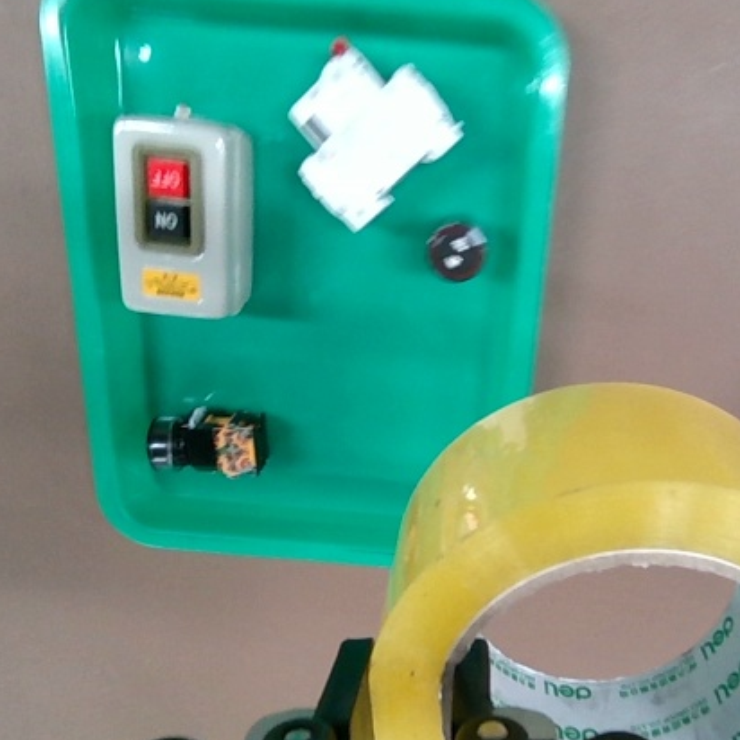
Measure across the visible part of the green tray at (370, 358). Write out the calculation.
Physical size: about 26.2 cm
Opposite edges: (70, 270), (543, 270)
Apparent size = 543 - 70 = 473 px
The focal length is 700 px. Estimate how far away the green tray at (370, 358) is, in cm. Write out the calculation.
Distance = focal length * physical size / apparent size = 700 * 26.2 / 473 = 38.8 cm
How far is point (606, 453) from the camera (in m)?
0.13
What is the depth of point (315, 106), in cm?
34.7
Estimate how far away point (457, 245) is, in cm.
35.4
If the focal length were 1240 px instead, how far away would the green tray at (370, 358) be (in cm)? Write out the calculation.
Distance = focal length * physical size / apparent size = 1240 * 26.2 / 473 = 68.7 cm
